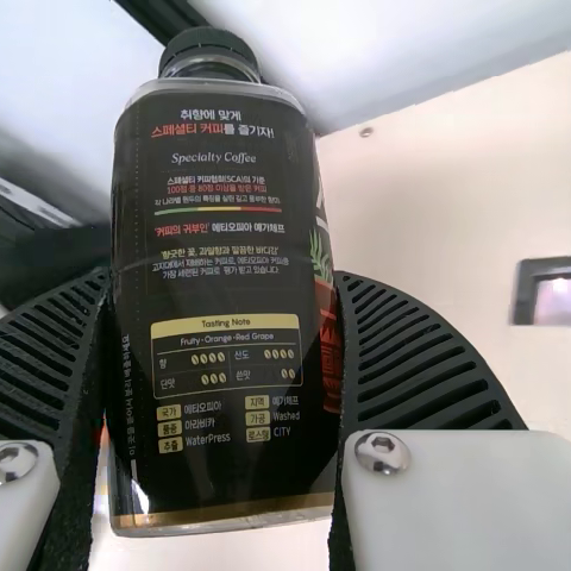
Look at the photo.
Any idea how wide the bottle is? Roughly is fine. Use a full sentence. The real width of the bottle is roughly 49 millimetres.
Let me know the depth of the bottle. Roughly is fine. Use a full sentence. The camera is separated from the bottle by 93 millimetres.
